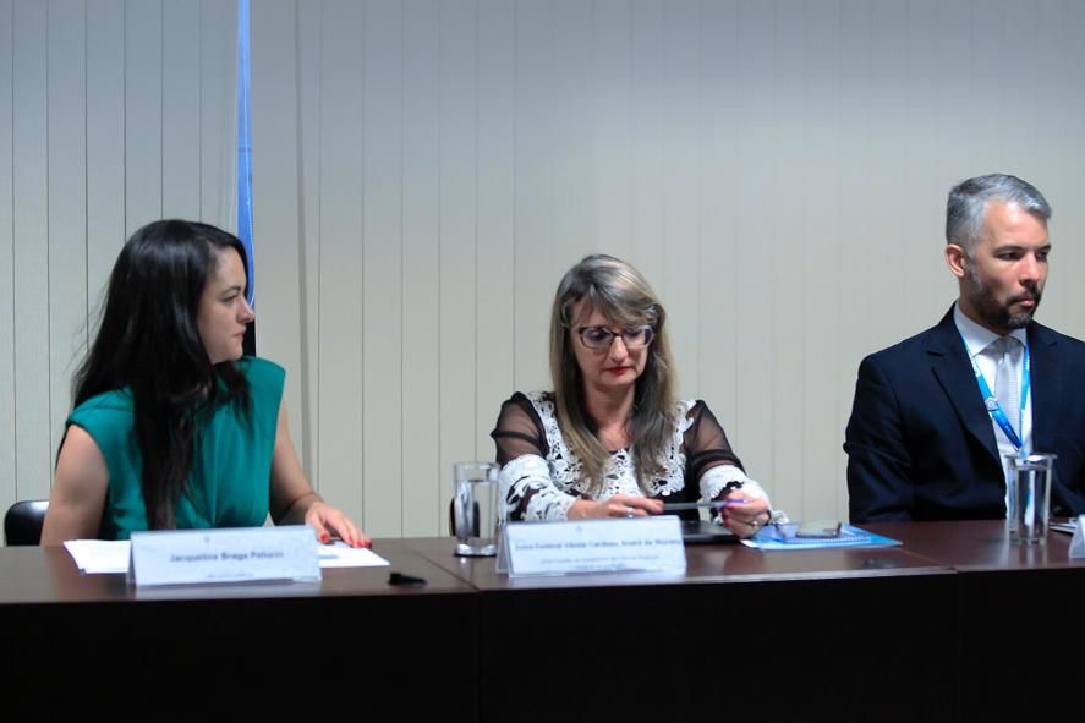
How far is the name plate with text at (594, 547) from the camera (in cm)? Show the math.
Opposite edges: (503, 548), (684, 545)
Real span across the view ≈ 24.9 cm
Apparent span = √((684 - 503)² + (548 - 545)²) = 181 px
Focal length ≈ 2850 px
Depth = focal length × real span / apparent span = 2850 × 24.9 / 181 = 392.1 cm
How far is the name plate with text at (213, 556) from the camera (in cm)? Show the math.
Opposite edges: (130, 559), (319, 554)
Real span across the view ≈ 25.0 cm
Apparent span = √((319 - 130)² + (559 - 554)²) = 189 px
Depth = focal length × real span / apparent span = 2850 × 25.0 / 189 = 377.0 cm
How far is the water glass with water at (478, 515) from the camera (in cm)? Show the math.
Opposite edges: (475, 462), (475, 556)
Real span across the view ≈ 13.6 cm
Apparent span = 556 - 462 = 94 px
Depth = focal length × real span / apparent span = 2850 × 13.6 / 94 = 412.3 cm
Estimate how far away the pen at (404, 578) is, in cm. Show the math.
Opposite edges: (388, 578), (426, 581)
Real span across the view ≈ 5.2 cm
Apparent span = √((426 - 388)² + (581 - 578)²) = 38 px
Depth = focal length × real span / apparent span = 2850 × 5.2 / 38 = 390.0 cm
